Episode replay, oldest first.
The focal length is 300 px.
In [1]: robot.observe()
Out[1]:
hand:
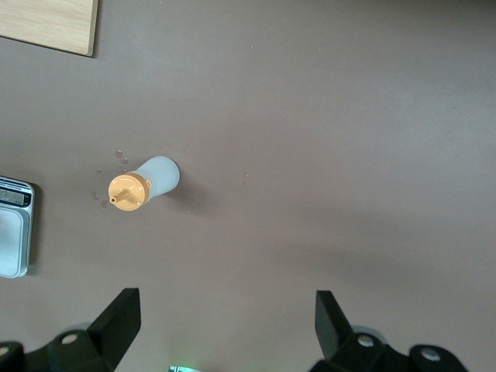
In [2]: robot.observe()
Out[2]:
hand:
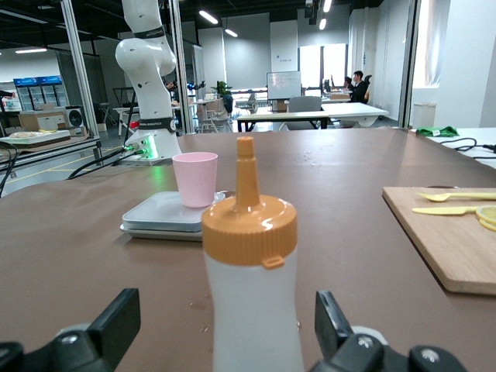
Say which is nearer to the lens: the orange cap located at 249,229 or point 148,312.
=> the orange cap located at 249,229
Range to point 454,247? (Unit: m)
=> 0.39 meters
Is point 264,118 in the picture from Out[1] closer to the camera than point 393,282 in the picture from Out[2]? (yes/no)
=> no
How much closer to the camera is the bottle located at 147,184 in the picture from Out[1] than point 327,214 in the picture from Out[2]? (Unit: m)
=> 0.12 meters
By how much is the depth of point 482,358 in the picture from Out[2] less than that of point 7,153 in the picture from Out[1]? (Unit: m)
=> 0.33 meters
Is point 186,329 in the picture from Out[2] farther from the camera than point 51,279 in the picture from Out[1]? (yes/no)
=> no
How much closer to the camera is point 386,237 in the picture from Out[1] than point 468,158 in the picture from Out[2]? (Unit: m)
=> 0.29 meters
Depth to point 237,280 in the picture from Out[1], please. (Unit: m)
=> 0.62 meters
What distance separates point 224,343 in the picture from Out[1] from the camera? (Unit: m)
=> 0.66 meters
